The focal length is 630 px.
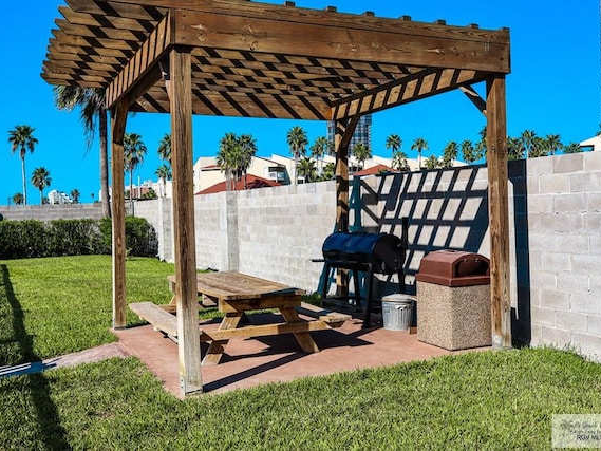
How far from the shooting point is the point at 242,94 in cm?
874

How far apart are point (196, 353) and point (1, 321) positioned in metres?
4.89

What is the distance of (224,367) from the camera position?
19.5 ft

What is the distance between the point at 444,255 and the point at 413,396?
2183 millimetres

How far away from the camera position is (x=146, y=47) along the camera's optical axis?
587cm

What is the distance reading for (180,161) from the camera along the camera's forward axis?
16.5 feet

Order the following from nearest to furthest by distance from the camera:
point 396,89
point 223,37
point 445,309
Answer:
point 223,37 → point 445,309 → point 396,89

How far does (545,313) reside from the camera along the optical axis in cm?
643

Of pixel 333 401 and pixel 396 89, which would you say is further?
pixel 396 89

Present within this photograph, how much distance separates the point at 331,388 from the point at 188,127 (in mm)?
2413

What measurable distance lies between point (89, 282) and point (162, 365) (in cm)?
849

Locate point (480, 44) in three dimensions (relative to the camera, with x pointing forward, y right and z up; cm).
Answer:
(622, 176, 177)

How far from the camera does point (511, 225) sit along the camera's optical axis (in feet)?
22.2

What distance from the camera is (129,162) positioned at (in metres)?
52.9

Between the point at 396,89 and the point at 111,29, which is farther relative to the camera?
the point at 396,89

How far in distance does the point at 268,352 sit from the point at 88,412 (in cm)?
217

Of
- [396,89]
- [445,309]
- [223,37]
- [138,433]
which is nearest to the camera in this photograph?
[138,433]

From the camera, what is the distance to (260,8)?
534 centimetres

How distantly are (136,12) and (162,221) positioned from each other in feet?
51.3

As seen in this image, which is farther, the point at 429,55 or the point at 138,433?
the point at 429,55

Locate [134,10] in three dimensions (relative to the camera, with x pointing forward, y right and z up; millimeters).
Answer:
(5206, -1371, 1781)

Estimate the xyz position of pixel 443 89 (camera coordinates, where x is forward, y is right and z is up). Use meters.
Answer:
(7.13, 1.60, 1.53)

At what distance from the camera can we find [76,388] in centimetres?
539
